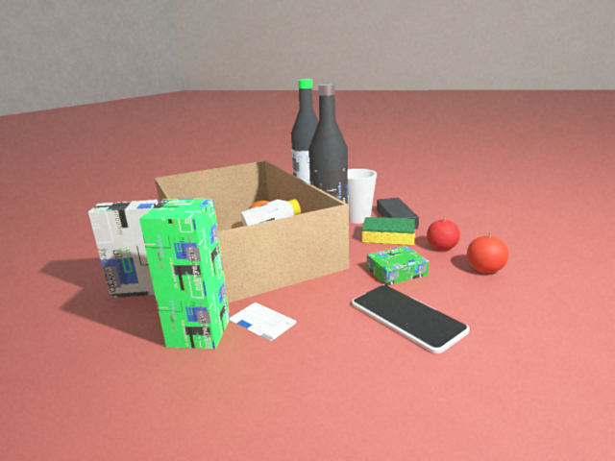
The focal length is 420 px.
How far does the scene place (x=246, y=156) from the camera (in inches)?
63.69

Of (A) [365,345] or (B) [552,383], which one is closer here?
(B) [552,383]

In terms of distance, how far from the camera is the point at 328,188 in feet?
2.658

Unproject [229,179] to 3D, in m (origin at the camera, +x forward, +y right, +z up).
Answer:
(0.994, -0.183, 0.120)

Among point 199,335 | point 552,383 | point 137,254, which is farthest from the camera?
point 137,254

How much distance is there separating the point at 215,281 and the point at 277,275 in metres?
0.147

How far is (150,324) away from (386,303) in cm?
35.0

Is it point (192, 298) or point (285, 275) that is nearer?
point (192, 298)

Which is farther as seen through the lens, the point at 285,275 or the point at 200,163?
the point at 200,163

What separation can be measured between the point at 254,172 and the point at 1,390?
2.135 ft

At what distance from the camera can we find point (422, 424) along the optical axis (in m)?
0.437

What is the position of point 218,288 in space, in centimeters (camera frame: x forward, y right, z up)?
(57.6, -12.1, -7.9)

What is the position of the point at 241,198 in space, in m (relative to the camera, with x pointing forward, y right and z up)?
(1.024, -0.159, 0.078)

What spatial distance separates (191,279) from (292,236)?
0.664 ft

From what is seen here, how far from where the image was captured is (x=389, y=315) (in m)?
0.603

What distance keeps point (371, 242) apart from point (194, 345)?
1.365ft

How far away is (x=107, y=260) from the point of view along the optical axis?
0.670 meters

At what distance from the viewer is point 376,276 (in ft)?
2.370

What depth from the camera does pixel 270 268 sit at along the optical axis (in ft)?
2.235

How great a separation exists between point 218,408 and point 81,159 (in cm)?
153.0

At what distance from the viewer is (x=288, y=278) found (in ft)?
2.308

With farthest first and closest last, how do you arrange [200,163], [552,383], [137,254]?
[200,163], [137,254], [552,383]

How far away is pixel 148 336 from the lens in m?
0.596
